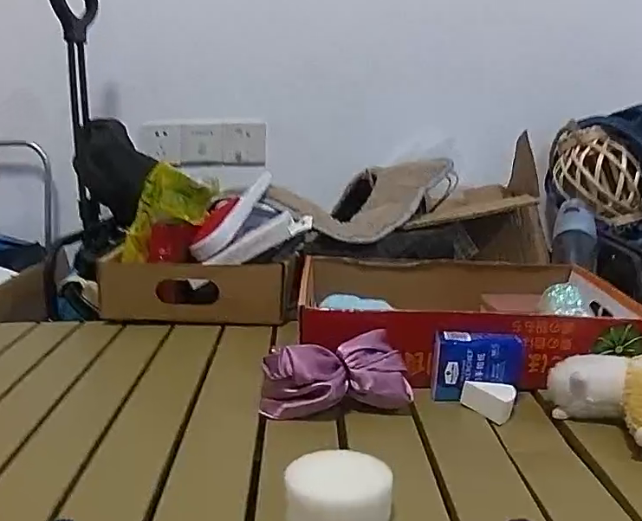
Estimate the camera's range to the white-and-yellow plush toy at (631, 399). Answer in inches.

17.3 in

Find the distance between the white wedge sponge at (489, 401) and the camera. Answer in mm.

492 mm

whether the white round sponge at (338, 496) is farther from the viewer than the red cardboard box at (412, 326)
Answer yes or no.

No

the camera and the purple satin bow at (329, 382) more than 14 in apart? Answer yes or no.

Yes

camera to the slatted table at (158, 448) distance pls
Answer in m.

0.432 m

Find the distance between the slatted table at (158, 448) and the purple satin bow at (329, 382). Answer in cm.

13.5 cm

